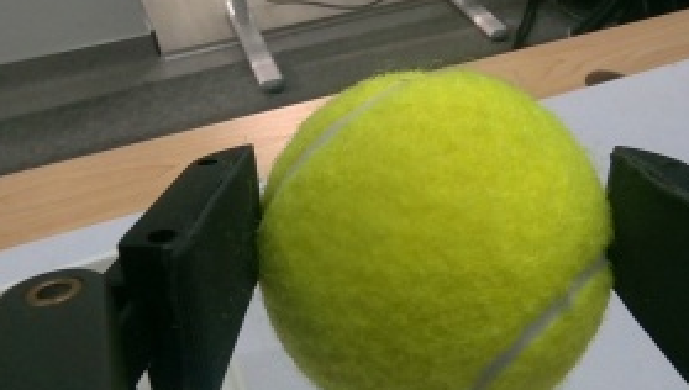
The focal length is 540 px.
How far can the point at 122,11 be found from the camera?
1606 millimetres

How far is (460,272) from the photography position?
0.278 feet

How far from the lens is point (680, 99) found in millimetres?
439

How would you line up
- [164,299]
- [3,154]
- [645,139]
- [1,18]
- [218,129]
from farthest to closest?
[1,18], [3,154], [218,129], [645,139], [164,299]

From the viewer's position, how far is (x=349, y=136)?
0.308ft

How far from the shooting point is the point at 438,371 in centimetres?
8.8

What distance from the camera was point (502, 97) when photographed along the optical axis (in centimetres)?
9.7

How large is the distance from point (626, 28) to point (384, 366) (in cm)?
60.0

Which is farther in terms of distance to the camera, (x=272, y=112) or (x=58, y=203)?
(x=272, y=112)

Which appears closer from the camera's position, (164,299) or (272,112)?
(164,299)

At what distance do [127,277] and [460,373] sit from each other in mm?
55

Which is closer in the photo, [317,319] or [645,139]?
[317,319]

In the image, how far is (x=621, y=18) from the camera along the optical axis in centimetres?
146.2

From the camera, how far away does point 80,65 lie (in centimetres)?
165.1

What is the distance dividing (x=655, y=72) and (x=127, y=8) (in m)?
1.506

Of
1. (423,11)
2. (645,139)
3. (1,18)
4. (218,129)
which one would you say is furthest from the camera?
(423,11)

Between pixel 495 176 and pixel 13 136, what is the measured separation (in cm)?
161.4

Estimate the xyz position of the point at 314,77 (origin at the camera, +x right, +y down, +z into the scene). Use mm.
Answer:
(-81, -342, 1606)

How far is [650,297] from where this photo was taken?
0.290 ft

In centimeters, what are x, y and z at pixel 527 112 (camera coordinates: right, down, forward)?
(3.4, -1.5, 9.7)

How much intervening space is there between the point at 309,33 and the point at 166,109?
1.765 feet

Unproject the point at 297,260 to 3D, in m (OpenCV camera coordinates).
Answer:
(-0.008, 0.012, 0.097)
